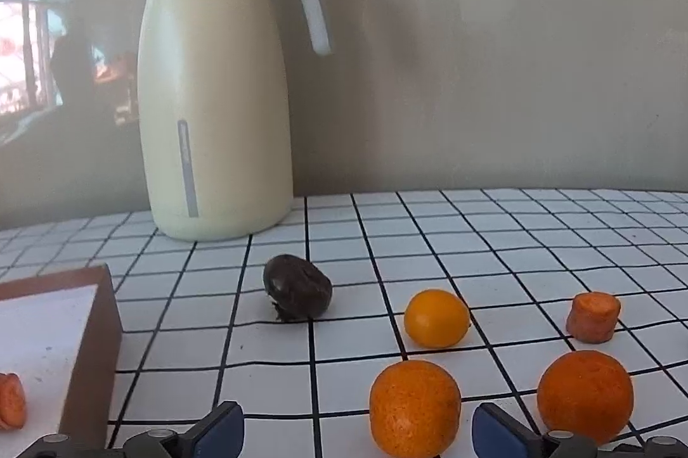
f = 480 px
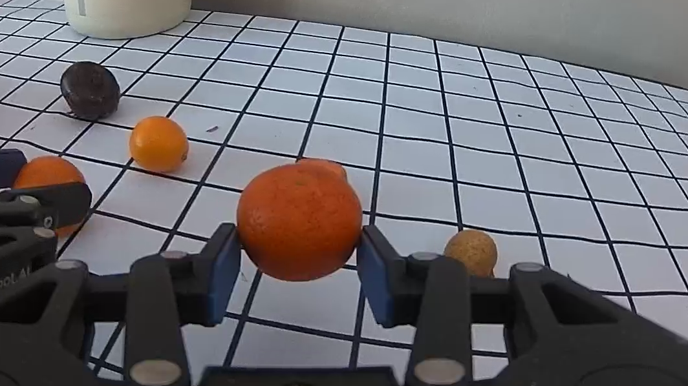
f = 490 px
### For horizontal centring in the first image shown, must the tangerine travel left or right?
left

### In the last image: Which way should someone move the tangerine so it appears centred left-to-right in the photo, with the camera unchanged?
right

